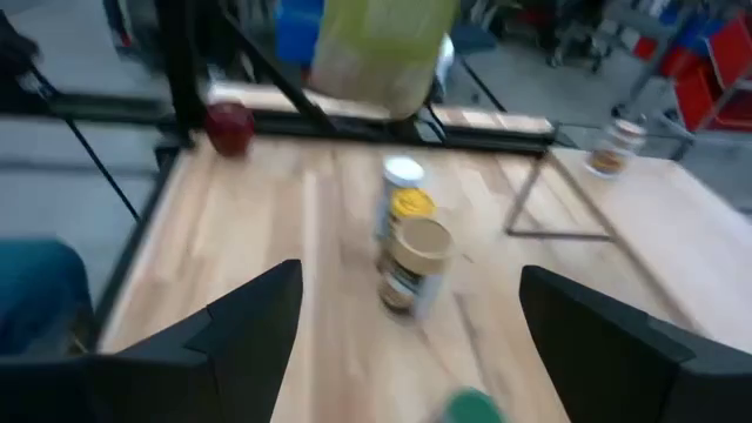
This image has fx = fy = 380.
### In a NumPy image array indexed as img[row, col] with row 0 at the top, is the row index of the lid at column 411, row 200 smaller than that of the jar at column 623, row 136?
no

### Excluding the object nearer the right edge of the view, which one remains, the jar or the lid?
the lid

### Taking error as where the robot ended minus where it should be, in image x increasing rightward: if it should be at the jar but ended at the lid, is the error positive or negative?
negative

